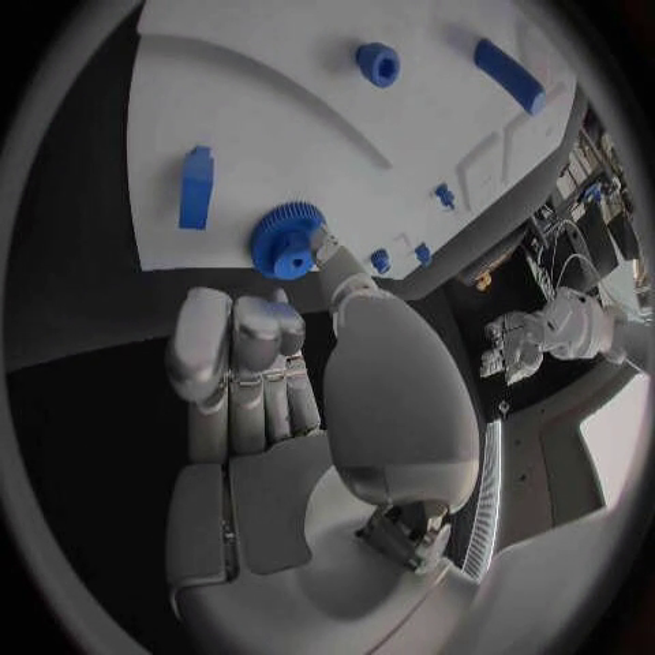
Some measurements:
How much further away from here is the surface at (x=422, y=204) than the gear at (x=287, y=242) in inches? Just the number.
1.6
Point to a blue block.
(x=195, y=186)
